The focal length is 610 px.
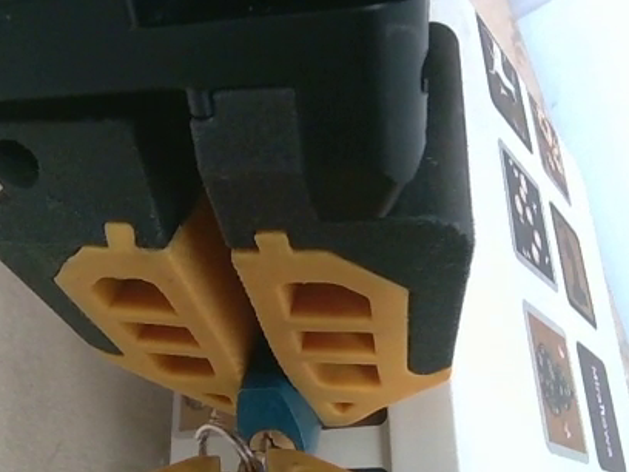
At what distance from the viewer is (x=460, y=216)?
6.1cm

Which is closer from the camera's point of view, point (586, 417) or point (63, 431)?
point (63, 431)

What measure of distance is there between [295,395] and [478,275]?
70mm

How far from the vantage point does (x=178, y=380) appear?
0.337ft

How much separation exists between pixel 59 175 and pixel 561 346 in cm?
17.6

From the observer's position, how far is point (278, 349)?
0.286ft

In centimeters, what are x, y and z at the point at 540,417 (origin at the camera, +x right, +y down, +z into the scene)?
(5.9, 4.8, 16.4)

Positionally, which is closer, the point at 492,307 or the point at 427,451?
the point at 427,451

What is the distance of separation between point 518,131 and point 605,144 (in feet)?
1.486

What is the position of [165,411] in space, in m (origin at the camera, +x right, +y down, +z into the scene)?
(-0.049, 0.058, 0.194)

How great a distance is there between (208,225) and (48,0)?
3.6 cm

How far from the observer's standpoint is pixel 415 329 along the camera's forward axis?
78 mm

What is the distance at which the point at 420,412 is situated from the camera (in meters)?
0.124

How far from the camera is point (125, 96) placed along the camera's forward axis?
60 millimetres

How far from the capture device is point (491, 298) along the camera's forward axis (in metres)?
0.156

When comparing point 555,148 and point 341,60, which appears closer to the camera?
point 341,60

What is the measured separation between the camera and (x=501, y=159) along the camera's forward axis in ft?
0.639

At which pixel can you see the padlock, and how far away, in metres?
(269,404), 0.098 metres
